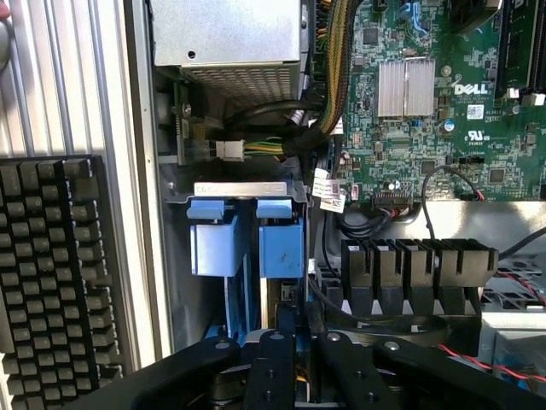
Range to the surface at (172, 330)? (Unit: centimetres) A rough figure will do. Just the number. 17
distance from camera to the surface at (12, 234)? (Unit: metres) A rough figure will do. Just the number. 0.31
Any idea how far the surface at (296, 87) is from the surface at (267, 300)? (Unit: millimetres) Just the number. 121
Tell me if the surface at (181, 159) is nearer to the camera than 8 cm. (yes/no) no
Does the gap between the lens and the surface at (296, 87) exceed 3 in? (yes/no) yes
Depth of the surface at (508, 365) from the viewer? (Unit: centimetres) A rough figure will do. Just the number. 21
